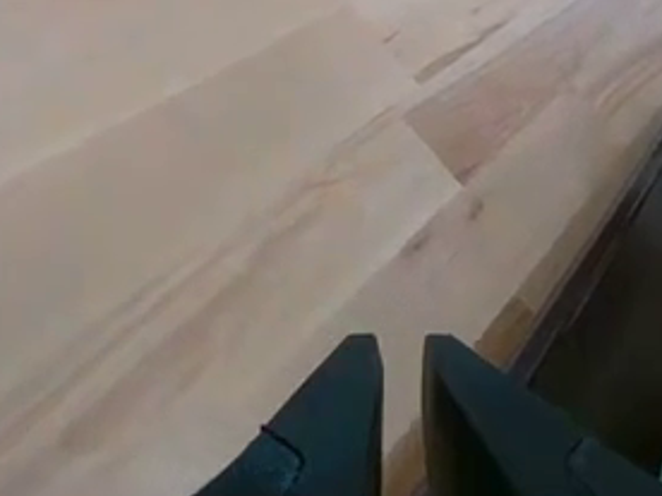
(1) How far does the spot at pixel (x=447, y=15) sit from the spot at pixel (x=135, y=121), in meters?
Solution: ~0.177 meters
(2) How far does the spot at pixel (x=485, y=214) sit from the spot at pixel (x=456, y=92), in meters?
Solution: ~0.061 meters
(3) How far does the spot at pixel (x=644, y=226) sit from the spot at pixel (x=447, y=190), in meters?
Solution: ~0.116 meters
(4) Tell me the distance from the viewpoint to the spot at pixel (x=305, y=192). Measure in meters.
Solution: ~0.274 meters
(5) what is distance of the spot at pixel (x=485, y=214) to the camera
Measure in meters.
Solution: ~0.317 meters
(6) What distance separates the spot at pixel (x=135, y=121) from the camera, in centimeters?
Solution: ~25.1 centimeters
